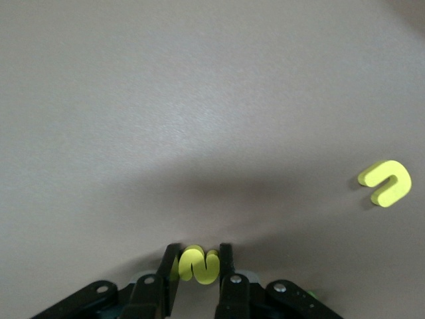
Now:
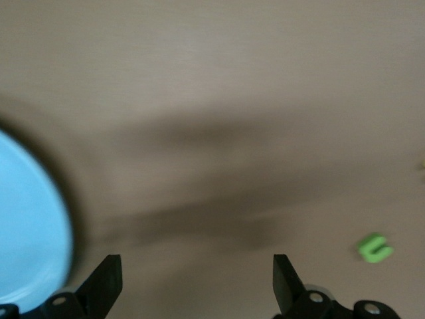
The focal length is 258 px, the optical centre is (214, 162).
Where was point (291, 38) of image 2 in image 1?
[129, 36]
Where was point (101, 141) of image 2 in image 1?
out of view
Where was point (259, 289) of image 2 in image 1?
out of view
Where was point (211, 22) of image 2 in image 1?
[25, 29]
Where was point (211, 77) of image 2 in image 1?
[33, 94]
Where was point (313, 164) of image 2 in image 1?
[187, 196]
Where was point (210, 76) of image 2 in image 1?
[31, 93]
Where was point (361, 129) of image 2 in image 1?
[248, 141]
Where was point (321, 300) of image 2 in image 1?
on the gripper
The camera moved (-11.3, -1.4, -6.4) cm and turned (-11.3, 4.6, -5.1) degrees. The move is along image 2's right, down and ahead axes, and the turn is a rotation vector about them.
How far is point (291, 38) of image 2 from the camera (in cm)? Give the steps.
Match in image 1: (129, 36)
Lens distortion: small
Corrected for the turn = (129, 36) rotated by (11.3, -4.6, 5.1) degrees = (108, -50)
Parallax in x = 108 - 291 = -183 px
Pixels from centre = 108 - 214 = -106 px
Depth = (focal length · move right - pixels from centre · move ahead) / parallax = (258 · (-11.3) - (-106) · (-6.4)) / (-183) = (-2915.4 - 678.4) / (-183) = -3593.8 / (-183) = 19.6 cm
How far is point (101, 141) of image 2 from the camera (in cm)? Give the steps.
Match in image 1: out of view, so can't triangulate
Depth ≈ 20.2 cm
